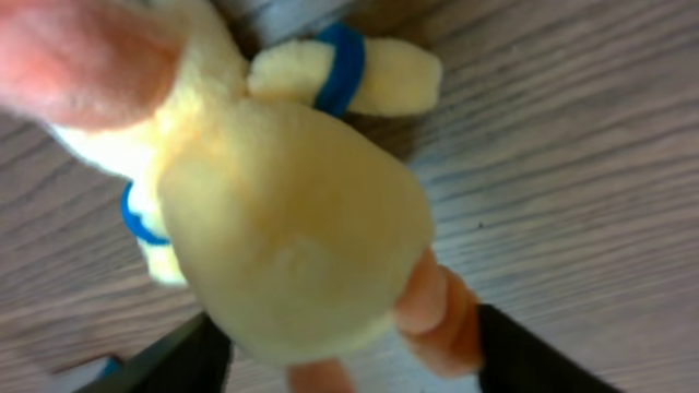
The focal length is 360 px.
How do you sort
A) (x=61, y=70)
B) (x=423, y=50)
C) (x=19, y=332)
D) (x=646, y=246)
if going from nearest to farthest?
(x=61, y=70) → (x=423, y=50) → (x=646, y=246) → (x=19, y=332)

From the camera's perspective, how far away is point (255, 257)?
74mm

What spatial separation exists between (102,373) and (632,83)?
279 mm

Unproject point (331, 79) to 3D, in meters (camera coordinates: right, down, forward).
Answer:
(-0.004, -0.030, 0.092)

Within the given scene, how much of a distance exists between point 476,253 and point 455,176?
4.1 centimetres

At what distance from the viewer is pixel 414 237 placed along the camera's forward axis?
0.273ft

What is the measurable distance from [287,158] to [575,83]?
10.0 centimetres

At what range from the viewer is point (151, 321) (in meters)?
0.177

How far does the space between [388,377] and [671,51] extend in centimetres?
19.2

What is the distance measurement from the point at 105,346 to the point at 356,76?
19.7 centimetres

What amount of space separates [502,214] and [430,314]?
7.6cm

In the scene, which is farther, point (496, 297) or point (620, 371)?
point (620, 371)

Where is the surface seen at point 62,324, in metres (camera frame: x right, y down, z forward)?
(-0.145, 0.066, 0.179)

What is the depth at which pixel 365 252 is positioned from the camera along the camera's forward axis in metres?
0.076

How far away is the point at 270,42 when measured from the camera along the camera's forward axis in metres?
0.108

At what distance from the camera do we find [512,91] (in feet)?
0.381

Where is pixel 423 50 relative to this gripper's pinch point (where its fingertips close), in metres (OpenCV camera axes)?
(0.023, -0.077, 0.009)

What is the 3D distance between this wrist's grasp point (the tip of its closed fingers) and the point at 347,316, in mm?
20

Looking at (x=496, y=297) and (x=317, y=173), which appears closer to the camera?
(x=317, y=173)

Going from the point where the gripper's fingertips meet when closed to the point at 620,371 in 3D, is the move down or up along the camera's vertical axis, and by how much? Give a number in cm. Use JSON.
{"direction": "down", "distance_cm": 6.6}

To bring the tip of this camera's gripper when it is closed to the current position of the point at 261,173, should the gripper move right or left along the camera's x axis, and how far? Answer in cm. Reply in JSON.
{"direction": "left", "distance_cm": 1.8}

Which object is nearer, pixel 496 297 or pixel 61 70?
pixel 61 70

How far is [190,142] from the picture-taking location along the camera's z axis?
0.270 ft

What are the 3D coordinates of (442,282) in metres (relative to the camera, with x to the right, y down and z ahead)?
(0.024, 0.021, 0.086)

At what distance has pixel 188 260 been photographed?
0.079 metres

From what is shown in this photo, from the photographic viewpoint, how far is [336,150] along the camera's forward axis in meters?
0.081

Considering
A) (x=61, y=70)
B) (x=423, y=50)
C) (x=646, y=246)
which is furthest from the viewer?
(x=646, y=246)
